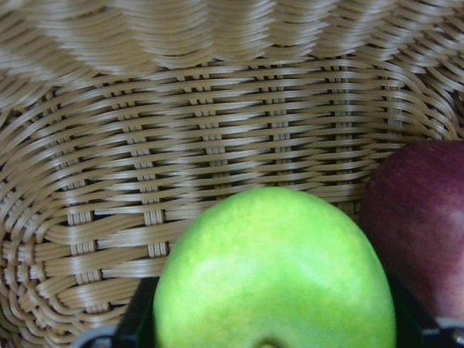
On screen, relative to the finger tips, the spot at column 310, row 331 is lower.
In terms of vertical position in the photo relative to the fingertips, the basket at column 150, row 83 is further up.
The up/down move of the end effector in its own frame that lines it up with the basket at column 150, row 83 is 8.5 cm up.
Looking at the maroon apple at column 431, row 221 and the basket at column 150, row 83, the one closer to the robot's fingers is the maroon apple.
